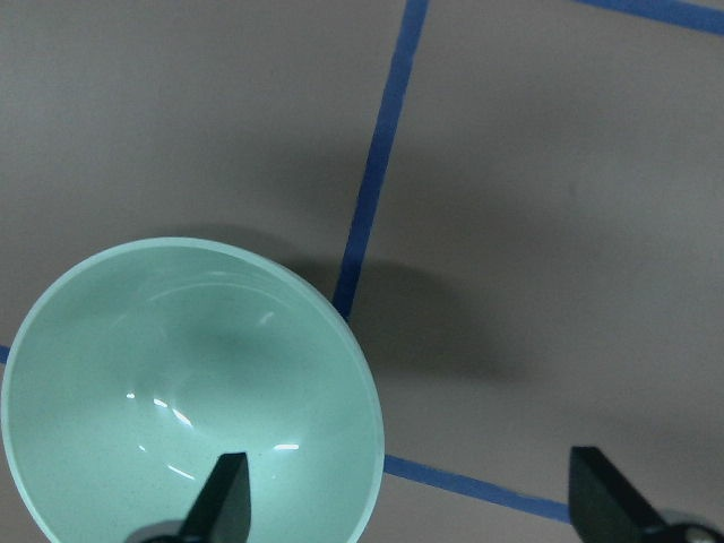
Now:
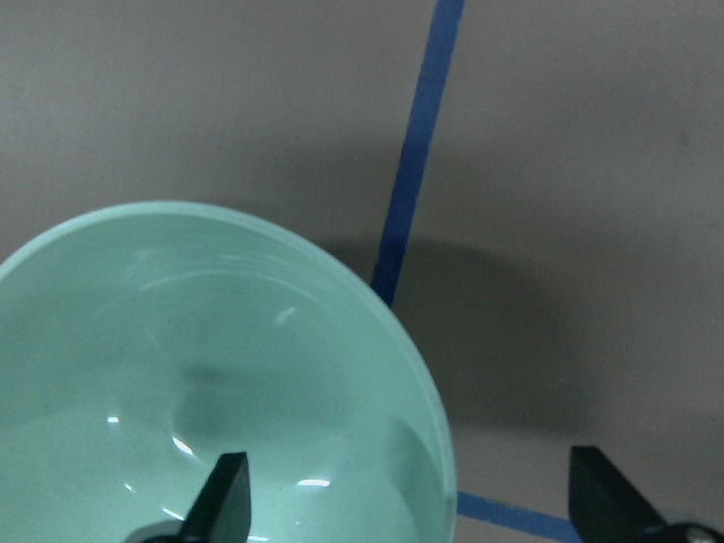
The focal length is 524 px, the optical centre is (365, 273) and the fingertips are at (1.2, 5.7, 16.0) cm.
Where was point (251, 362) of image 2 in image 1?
[239, 353]
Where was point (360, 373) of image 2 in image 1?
[323, 363]
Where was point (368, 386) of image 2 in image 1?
[329, 373]
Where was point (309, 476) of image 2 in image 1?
[282, 442]
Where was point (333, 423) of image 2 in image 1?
[301, 403]
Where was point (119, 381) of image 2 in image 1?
[134, 369]
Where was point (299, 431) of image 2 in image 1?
[275, 408]
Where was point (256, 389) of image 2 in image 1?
[242, 375]
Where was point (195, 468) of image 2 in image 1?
[193, 437]
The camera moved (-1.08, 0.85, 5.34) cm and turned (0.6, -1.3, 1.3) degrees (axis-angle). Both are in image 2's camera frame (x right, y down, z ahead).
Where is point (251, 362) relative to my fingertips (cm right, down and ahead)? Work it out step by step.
Same point in image 1: (239, 353)
Lens distortion: small
With the camera's turn undone = (239, 353) rotated by (-0.6, 1.3, -1.3) degrees = (253, 361)
Disparity in x = 253 - 251 = 2 px, too small to triangulate
Estimated depth: about 19.8 cm
Right of the camera = (x - centre x) * depth / focal length = (251 - 365) * 19.8 / 524 = -4.3 cm
Down from the camera = (y - centre y) * depth / focal length = (362 - 273) * 19.8 / 524 = 3.4 cm
From the fingertips = (right, down, depth) - fingertips = (-4.3, 3.4, 19.8) - (1.2, 5.7, 16.0) = (-5.5, -2.3, 3.8) cm
Between the fingers? no
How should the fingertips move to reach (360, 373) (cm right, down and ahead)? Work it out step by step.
Same point in image 1: (323, 363)
Lens distortion: small
With the camera's turn undone = (323, 363) rotated by (-0.6, 1.3, -1.3) degrees = (337, 369)
Disparity in x = 337 - 360 = -23 px
Pixels from centre = 337 - 365 = -28 px
Depth = (focal length * move right - pixels from centre * move ahead) / disparity = (524 * (-1.08) - (-28) * 5.34) / (-23) = (-565.92 - (-149.52)) / (-23) = -416.4 / (-23) = 18.1 cm
Right of the camera = (x - centre x) * depth / focal length = (360 - 365) * 18.1 / 524 = -0.2 cm
Down from the camera = (y - centre y) * depth / focal length = (373 - 273) * 18.1 / 524 = 3.5 cm
From the fingertips = (right, down, depth) - fingertips = (-0.2, 3.5, 18.1) - (1.2, 5.7, 16.0) = (-1.4, -2.2, 2.1) cm
Between the fingers? no
